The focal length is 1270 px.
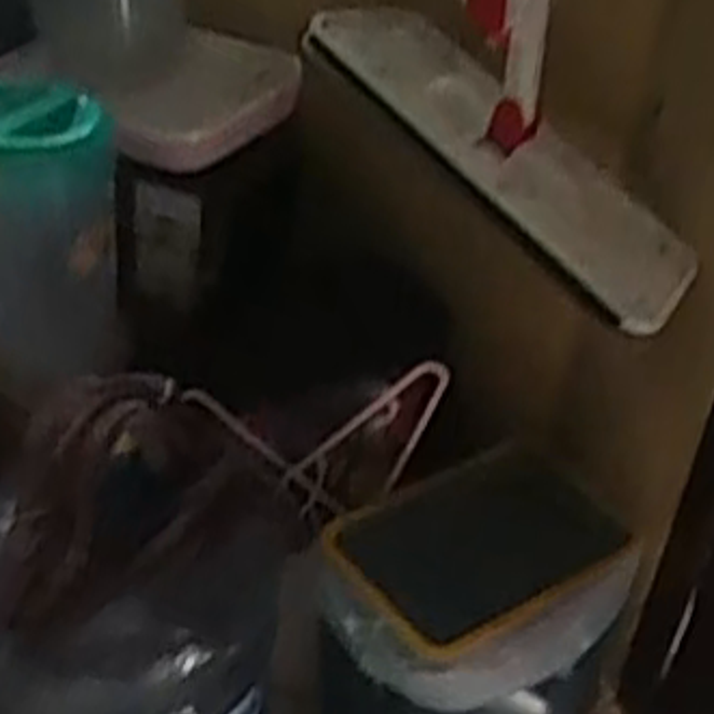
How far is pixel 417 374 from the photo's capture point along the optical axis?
1.08 meters

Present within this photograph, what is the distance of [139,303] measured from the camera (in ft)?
3.82

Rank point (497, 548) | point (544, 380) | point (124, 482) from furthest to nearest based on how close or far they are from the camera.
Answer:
point (497, 548), point (544, 380), point (124, 482)

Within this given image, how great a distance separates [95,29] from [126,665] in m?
0.56

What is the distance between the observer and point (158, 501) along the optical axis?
1.00 metres

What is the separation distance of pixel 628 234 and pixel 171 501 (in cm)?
40.9

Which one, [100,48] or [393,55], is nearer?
[393,55]

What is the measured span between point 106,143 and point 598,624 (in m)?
0.58

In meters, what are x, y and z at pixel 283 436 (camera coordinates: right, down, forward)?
(-0.069, 0.076, 1.209)

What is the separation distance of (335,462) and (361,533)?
3.91 inches

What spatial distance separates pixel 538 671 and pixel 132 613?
0.34 meters

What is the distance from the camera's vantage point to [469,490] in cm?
118.0

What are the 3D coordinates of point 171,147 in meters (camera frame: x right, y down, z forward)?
(-0.162, -0.183, 1.143)

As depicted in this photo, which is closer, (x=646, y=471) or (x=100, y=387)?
(x=100, y=387)

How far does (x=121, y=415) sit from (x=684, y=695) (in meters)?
0.61

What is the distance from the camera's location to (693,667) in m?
1.17

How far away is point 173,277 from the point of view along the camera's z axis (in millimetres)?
1162

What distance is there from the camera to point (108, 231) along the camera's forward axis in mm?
1119

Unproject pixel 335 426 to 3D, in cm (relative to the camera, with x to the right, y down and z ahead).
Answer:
(-2.0, 6.4, 118.6)

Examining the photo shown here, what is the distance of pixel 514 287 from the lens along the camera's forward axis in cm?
100.9

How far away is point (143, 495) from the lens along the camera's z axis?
0.99m

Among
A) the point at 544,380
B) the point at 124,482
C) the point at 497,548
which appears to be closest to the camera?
the point at 124,482
